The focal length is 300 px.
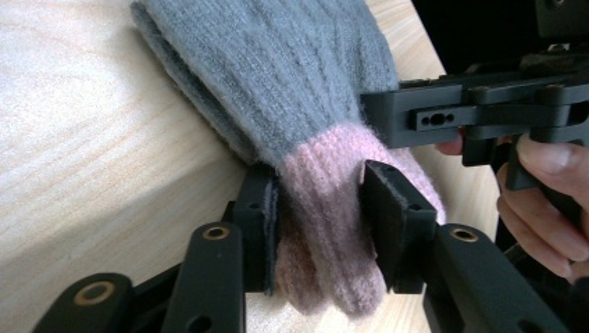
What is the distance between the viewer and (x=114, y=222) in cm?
8.1

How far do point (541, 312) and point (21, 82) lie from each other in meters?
0.117

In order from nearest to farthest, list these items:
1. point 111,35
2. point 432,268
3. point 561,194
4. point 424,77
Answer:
1. point 432,268
2. point 111,35
3. point 561,194
4. point 424,77

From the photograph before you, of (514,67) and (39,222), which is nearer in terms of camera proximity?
(39,222)

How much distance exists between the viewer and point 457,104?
0.119 meters

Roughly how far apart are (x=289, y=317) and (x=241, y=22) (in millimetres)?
105

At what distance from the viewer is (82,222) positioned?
0.250 ft

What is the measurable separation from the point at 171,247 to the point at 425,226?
70 millimetres

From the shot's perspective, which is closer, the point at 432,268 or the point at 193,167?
the point at 432,268

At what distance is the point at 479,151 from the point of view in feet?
0.492

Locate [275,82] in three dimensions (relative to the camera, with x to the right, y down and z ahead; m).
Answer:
(-0.006, -0.028, 0.101)

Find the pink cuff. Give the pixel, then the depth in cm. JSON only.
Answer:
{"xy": [327, 208], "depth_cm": 9.4}

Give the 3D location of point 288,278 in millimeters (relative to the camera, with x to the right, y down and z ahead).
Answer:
(-2, 33, 89)

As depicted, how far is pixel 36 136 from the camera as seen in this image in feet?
0.243

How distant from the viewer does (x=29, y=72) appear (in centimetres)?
7.6

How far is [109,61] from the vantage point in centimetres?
9.0

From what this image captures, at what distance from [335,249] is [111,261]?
0.197ft

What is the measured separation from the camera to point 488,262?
54 mm
